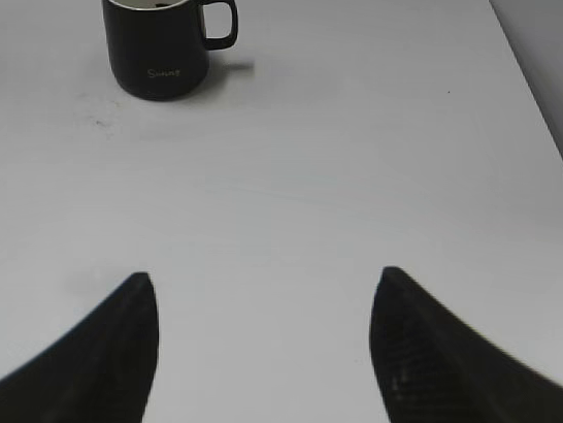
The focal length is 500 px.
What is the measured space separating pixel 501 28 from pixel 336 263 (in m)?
0.359

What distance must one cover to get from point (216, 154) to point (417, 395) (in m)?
0.344

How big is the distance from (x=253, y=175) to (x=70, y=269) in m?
0.153

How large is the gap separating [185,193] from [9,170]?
13.7 centimetres

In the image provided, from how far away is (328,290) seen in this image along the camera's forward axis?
355 mm

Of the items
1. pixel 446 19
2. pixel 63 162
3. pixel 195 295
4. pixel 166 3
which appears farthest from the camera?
pixel 446 19

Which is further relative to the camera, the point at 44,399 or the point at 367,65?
the point at 367,65

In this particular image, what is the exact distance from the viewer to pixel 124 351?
93 mm

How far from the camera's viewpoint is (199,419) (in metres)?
0.299

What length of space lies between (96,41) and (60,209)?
0.201 meters

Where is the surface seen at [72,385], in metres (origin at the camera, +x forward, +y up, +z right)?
(0.074, -0.025, -0.030)

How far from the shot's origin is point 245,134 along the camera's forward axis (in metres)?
0.434

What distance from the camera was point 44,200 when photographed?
379mm

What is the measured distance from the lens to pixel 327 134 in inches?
17.38

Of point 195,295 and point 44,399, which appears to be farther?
point 195,295

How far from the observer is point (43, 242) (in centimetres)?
35.8

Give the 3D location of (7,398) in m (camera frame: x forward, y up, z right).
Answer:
(0.071, -0.026, -0.038)

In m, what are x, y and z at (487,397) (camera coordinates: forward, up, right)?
(0.072, -0.026, 0.029)

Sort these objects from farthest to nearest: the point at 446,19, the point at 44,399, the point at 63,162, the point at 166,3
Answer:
the point at 446,19 > the point at 166,3 > the point at 63,162 > the point at 44,399

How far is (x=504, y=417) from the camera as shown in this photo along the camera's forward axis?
2.62 inches

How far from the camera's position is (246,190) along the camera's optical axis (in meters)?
0.400

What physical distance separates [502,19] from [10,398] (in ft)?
2.084

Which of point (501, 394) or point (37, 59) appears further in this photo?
point (37, 59)
